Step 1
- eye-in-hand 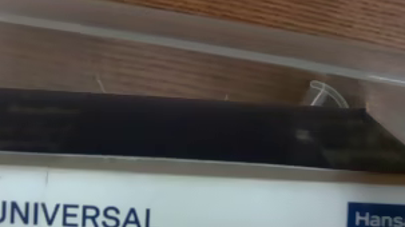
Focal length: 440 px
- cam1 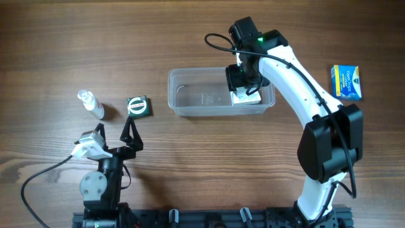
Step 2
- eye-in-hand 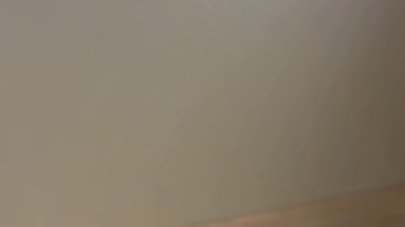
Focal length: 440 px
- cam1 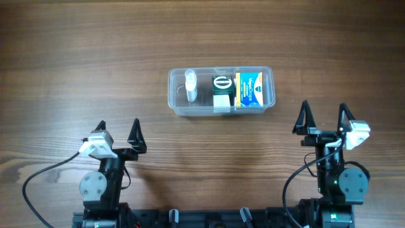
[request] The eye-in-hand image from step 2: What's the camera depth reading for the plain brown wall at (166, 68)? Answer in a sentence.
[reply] The depth of the plain brown wall at (166, 68) is 0.571 m.
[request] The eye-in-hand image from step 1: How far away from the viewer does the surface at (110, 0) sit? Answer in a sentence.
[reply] The camera sees the surface at (110, 0) at a depth of 0.173 m.
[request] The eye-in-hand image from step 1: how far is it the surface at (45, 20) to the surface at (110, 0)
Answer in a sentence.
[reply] The surface at (110, 0) lies at a distance from the surface at (45, 20) of about 0.027 m.
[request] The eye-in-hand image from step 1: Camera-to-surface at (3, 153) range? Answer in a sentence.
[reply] The image puts the surface at (3, 153) at a depth of 0.059 m.
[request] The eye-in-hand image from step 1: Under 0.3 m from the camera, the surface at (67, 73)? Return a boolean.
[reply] True
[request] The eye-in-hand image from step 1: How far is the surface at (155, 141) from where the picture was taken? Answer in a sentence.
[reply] The camera sees the surface at (155, 141) at a depth of 0.067 m.
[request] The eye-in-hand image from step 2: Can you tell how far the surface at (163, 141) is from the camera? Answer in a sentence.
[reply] Along the camera's viewing axis, the surface at (163, 141) is 0.597 m out.
